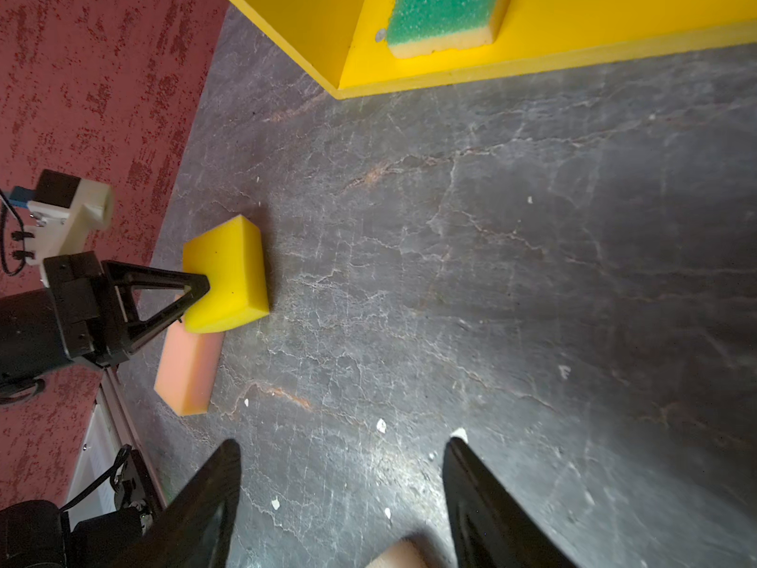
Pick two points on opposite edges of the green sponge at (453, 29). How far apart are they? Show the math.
Actual size ≈ 6.8 cm
Edge pixels: (387, 29), (498, 29)
Size in pixels = 498 - 387 = 111 px
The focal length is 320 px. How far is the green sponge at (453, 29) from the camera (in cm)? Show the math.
Depth = focal length · actual size / size in pixels = 320 · 6.8 / 111 = 19.6 cm
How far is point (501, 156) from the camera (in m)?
0.18
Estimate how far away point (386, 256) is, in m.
0.22
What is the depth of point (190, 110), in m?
0.55
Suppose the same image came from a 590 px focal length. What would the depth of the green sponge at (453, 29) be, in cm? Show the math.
Depth = focal length · actual size / size in pixels = 590 · 6.8 / 111 = 36.1 cm
